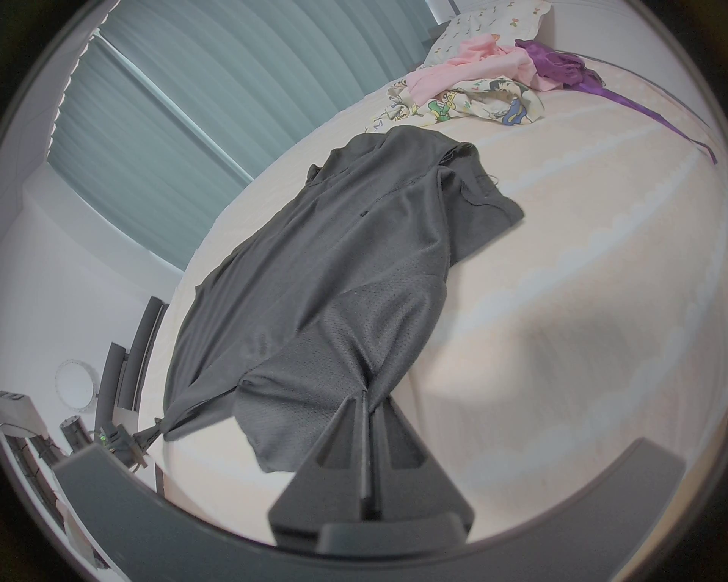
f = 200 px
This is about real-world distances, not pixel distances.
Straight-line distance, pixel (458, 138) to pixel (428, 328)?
Roughly 22.8 cm
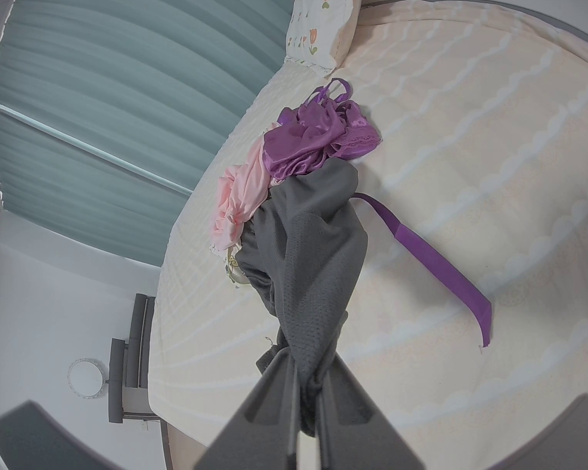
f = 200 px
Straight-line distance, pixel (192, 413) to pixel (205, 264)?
Roughly 46.2 cm
